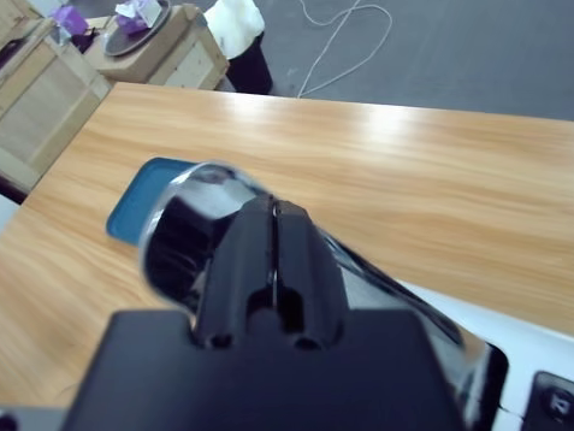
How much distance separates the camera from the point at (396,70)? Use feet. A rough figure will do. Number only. 5
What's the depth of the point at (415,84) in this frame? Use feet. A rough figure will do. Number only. 5
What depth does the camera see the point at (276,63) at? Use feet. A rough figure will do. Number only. 6
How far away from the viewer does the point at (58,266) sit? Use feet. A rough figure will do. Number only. 2
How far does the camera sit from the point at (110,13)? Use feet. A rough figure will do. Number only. 10
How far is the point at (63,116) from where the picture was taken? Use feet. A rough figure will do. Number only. 3
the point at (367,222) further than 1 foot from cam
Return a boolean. True
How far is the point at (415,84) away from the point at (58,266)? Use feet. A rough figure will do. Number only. 5
